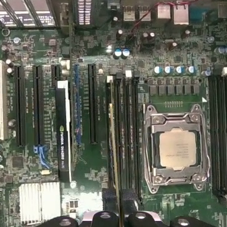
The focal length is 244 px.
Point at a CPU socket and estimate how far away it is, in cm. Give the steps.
Location: (175, 148)
Opposite edges: (142, 149), (206, 145)
Apparent size = sqrt((206 - 142)**2 + (149 - 145)**2) = 64 px
Real size ~ 7.7 cm
Distance = focal length * real size / apparent size = 244 * 7.7 / 64 = 29.4 cm
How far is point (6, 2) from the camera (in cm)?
21.0
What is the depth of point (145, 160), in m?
0.282
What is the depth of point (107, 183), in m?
0.279
